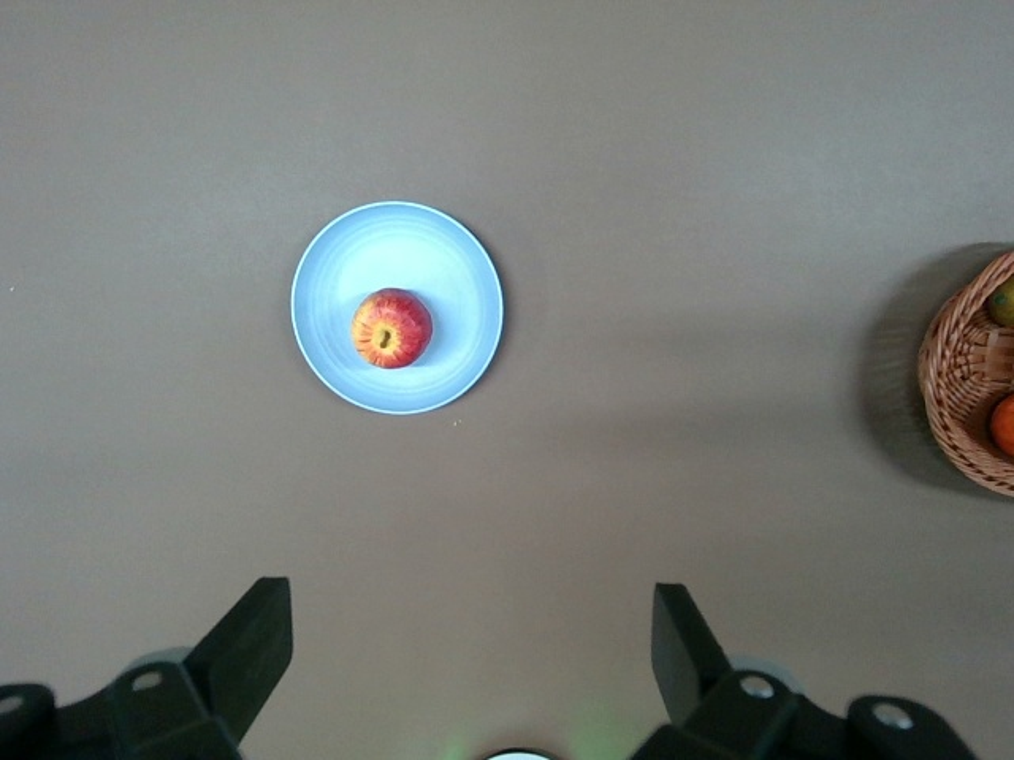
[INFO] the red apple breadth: 7.0 cm
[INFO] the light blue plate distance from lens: 59.6 cm
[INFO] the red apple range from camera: 54.1 cm
